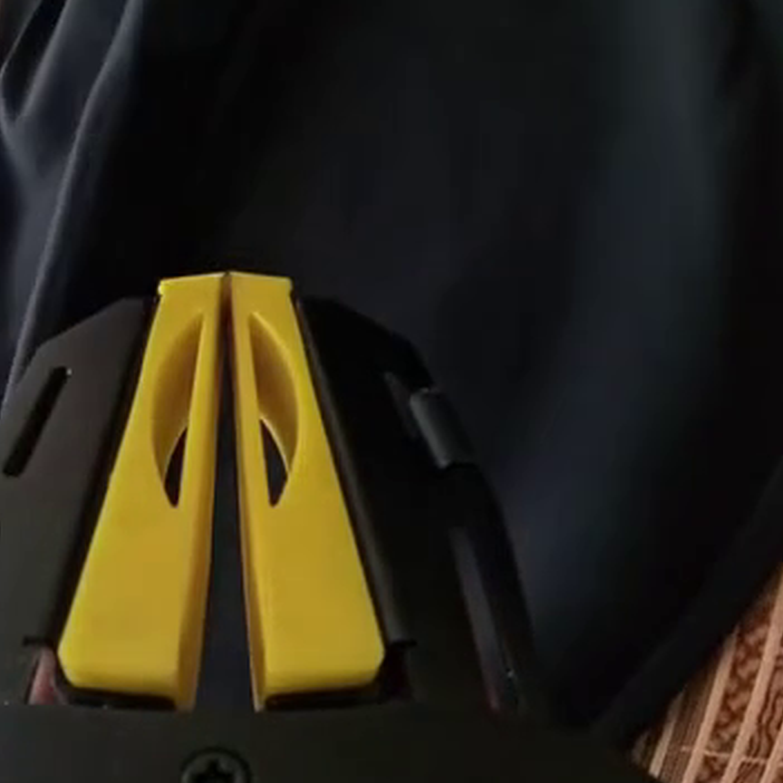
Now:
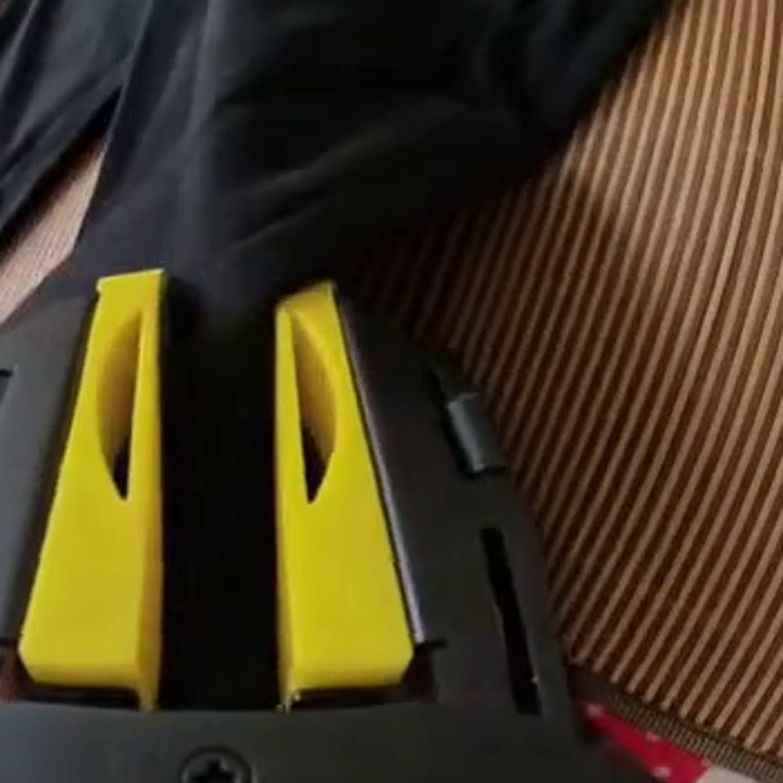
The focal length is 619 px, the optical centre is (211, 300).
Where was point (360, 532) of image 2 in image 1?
moved
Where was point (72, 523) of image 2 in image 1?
moved
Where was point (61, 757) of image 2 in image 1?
on the gripper
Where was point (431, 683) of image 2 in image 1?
on the gripper
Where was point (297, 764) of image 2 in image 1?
on the gripper
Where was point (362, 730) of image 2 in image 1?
on the gripper
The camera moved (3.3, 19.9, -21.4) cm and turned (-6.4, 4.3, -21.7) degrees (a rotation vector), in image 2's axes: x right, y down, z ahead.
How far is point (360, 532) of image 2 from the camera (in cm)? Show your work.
In image 1: it moved, so can't triangulate
Estimated depth: about 7.2 cm
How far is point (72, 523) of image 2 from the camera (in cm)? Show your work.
In image 1: it moved, so can't triangulate
Estimated depth: about 7.3 cm
